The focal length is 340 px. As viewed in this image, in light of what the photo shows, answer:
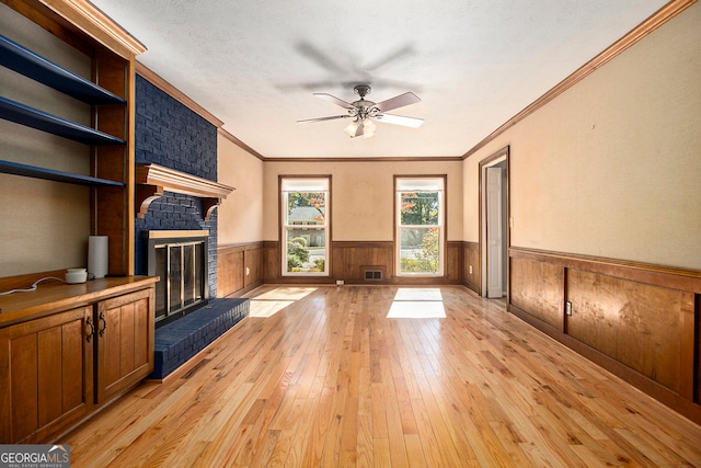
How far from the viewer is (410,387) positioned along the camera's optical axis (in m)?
2.49

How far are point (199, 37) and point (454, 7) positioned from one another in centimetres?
186

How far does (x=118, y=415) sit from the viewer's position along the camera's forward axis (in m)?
2.13

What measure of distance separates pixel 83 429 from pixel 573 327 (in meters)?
3.94

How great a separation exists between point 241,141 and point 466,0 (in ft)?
14.2

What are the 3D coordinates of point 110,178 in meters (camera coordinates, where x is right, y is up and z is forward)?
(-1.80, 0.42, 2.53)

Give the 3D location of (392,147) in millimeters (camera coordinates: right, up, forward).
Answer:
(752, 1544, 6039)

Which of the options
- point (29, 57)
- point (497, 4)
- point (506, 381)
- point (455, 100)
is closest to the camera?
point (29, 57)

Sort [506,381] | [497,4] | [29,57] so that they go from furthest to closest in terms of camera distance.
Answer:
[506,381]
[497,4]
[29,57]

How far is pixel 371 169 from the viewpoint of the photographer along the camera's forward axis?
22.8ft

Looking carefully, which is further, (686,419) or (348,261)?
(348,261)

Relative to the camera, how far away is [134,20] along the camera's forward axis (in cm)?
236

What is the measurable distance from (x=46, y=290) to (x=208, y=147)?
280cm

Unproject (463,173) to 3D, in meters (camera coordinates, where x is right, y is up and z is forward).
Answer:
(2.28, 1.21, 6.81)

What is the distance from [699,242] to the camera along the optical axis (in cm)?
207

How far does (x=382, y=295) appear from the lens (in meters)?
5.96

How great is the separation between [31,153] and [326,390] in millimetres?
2471

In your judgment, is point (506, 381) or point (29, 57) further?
point (506, 381)

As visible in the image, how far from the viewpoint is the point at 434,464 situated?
66.1 inches

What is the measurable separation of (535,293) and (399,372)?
7.34ft

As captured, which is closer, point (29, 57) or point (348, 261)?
point (29, 57)

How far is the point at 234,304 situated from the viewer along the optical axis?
164 inches

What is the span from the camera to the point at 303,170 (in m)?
6.95
